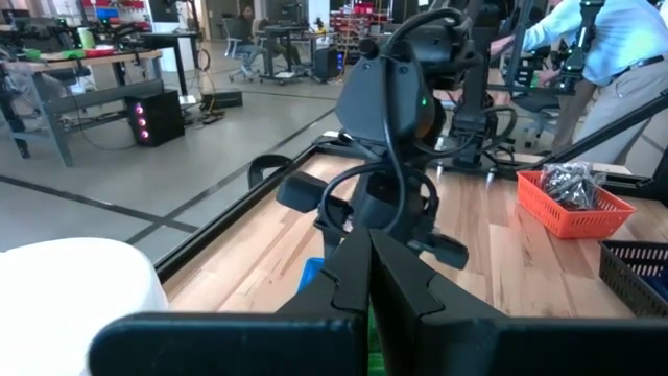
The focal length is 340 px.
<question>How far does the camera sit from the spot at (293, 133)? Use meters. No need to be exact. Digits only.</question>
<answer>4.0</answer>
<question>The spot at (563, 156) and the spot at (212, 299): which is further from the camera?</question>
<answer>spot at (563, 156)</answer>
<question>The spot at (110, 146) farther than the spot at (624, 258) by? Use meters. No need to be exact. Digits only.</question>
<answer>3.1</answer>
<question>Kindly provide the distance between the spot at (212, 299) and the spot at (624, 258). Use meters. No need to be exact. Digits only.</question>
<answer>0.5</answer>
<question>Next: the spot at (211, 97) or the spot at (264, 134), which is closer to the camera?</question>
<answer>spot at (264, 134)</answer>
